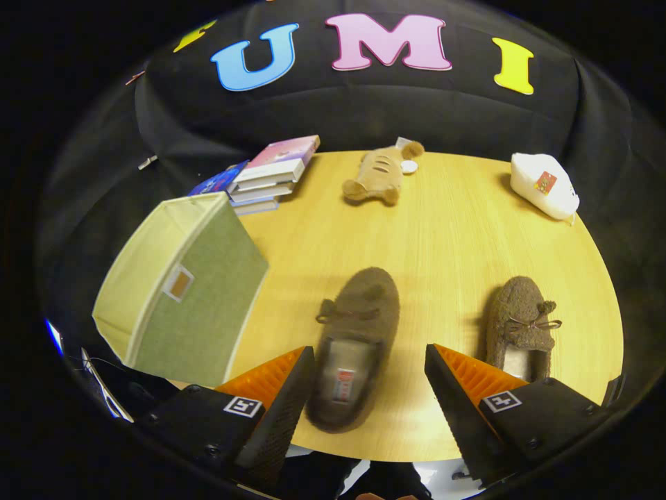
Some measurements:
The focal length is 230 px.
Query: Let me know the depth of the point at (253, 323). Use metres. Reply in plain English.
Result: Looking through the camera, the point at (253, 323) is about 0.316 metres away.
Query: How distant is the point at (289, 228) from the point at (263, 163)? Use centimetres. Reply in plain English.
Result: Between the point at (263, 163) and the point at (289, 228), the distance is 21.4 centimetres.
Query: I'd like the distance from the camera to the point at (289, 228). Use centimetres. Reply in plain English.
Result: Looking through the camera, the point at (289, 228) is about 46.3 centimetres away.
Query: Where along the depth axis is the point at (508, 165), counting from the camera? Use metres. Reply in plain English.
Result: The point at (508, 165) sits 0.499 metres from the camera.
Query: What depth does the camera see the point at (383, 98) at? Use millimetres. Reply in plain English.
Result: From the viewpoint of this photo, the point at (383, 98) is 542 millimetres away.
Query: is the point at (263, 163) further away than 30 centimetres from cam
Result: Yes
